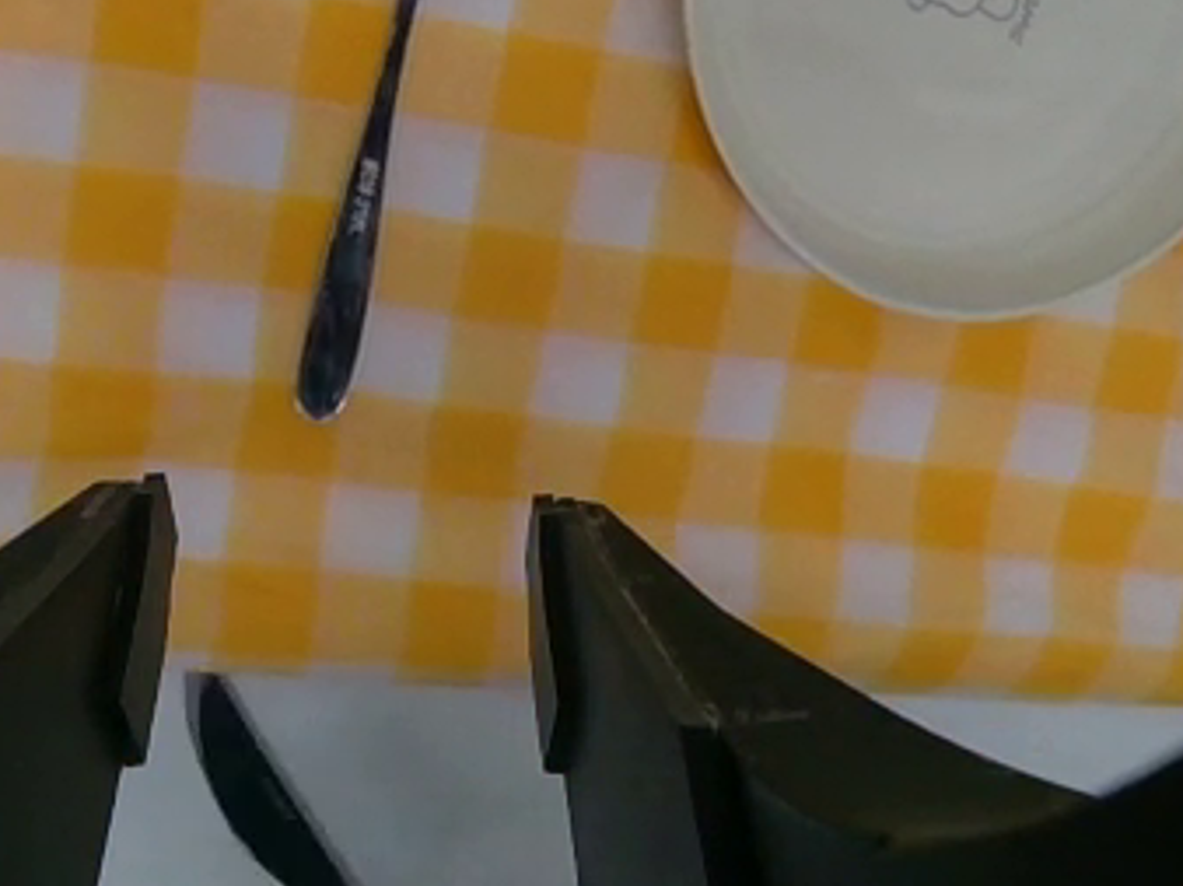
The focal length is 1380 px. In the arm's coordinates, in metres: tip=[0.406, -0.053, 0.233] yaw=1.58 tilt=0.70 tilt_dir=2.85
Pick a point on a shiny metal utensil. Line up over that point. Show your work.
Shiny metal utensil: pixel (250, 793)
Going straight down, the gripper lands at: (171, 258)
Error right in the picture ≈ 0.020 m
Error up in the picture ≈ -0.161 m
Picture right, in the arm's axes = (cos(yaw), sin(yaw)) = (cos(1.58), sin(1.58)) = (-0.009, 1.000)
Picture up, in the arm's axes = (-sin(yaw), cos(yaw)) = (-1.000, -0.009)
Move = error right × picture right + error up × picture up = 0.020 × (-0.009, 1.000) + (-0.161) × (-1.000, -0.009) = (0.161, 0.021) m
Target = tip + move = (0.406, -0.053) + (0.161, 0.021) = (0.567, -0.032) m
Length of the move = √(0.161² + 0.021²) = 0.162 m
Lined up before the move (within 0.02 m)? 0.162 ≥ 0.02, so no
